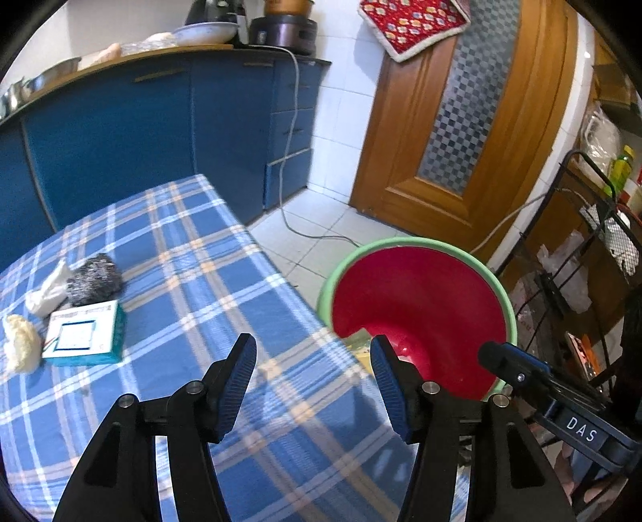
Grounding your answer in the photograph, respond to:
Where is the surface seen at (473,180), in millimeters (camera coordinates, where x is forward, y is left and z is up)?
(930, -742, 444)

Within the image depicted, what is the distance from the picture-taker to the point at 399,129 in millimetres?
934

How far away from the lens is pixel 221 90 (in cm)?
57.1

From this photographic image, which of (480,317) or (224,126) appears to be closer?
(480,317)

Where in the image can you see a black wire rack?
(582, 249)

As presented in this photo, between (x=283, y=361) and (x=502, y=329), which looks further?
(x=502, y=329)

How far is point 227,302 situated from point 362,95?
121.1 cm

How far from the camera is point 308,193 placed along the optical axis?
141.8 cm

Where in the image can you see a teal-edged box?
[86, 335]

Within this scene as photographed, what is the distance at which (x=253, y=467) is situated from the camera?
0.115 meters

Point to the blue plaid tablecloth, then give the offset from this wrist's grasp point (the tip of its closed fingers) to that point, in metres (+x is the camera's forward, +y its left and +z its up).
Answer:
(193, 289), offset (0.070, 0.108, 0.021)

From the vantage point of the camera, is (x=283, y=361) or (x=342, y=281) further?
(x=342, y=281)

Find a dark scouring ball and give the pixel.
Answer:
(94,279)

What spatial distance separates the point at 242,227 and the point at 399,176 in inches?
41.33

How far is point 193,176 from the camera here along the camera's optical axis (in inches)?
13.40

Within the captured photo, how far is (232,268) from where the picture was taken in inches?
8.79

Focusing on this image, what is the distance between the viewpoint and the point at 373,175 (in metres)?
1.147

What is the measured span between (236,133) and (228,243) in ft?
2.319

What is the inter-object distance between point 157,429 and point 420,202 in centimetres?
127.5

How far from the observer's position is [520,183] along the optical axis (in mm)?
806

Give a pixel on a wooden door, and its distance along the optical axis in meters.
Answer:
(462, 133), 0.826 meters

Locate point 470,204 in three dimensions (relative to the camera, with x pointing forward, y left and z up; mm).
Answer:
(1010, -757, 341)

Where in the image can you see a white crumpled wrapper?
[48,291]
